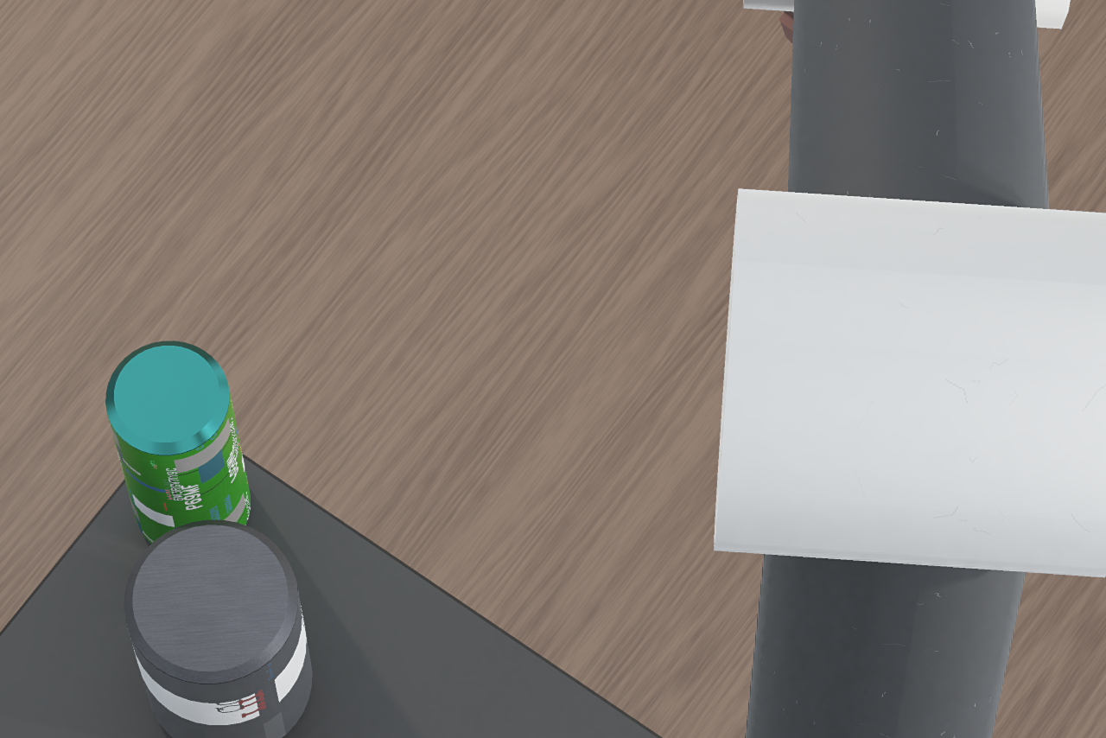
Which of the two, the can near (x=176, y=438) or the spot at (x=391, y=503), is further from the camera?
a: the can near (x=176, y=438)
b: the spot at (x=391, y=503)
b
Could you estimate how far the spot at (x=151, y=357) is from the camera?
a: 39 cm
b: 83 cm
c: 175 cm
c
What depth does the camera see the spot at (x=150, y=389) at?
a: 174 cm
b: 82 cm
a
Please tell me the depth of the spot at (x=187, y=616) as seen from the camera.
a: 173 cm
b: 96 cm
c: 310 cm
a
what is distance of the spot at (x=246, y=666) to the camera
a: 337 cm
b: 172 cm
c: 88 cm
b
